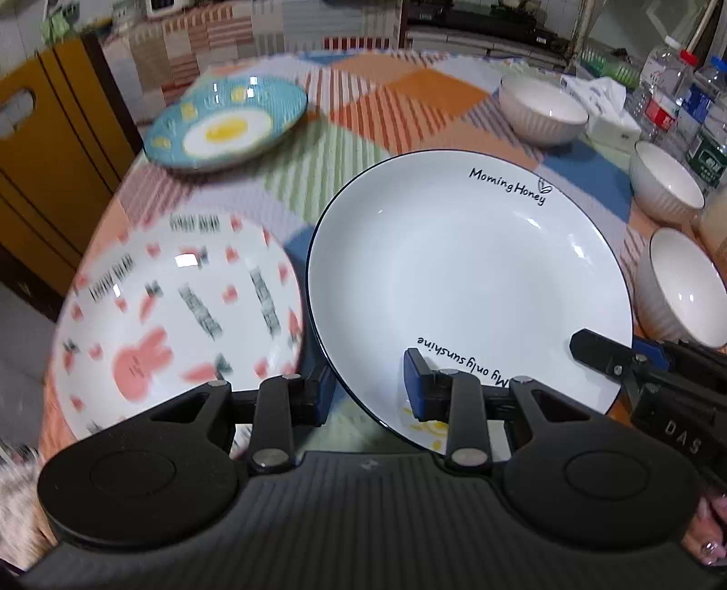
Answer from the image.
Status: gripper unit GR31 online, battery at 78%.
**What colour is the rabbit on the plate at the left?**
The rabbit is pinkish red.

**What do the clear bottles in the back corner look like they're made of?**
Clear plastic

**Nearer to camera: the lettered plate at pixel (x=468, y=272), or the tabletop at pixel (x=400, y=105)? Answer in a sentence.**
The lettered plate sits closer.

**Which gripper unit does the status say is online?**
The status says gripper unit GR31 is online.

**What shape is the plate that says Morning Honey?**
The plate is round.

